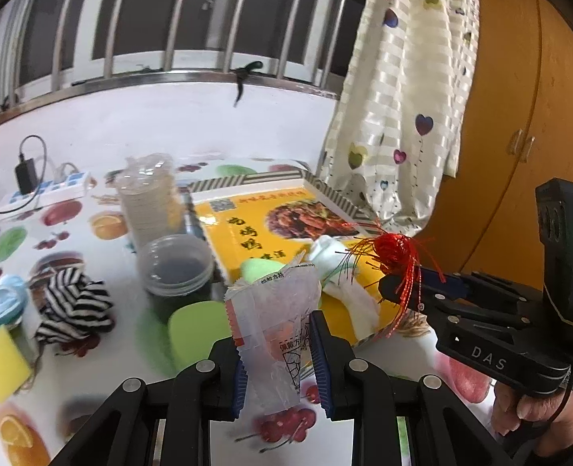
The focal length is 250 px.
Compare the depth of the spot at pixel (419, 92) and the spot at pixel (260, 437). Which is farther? The spot at pixel (419, 92).
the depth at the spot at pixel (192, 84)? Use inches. Approximately 18.2 inches.
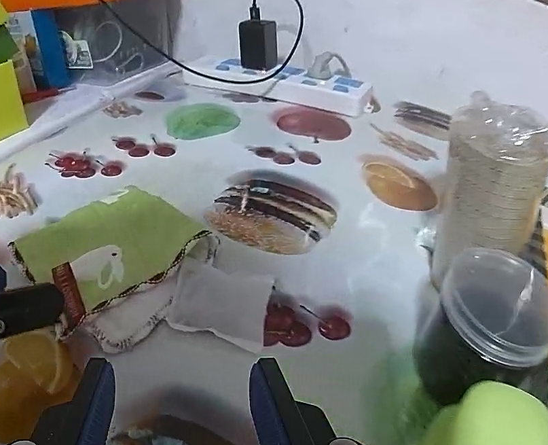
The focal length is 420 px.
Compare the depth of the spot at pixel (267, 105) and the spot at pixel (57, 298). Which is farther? The spot at pixel (267, 105).
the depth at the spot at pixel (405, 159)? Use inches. Approximately 16.3 inches.
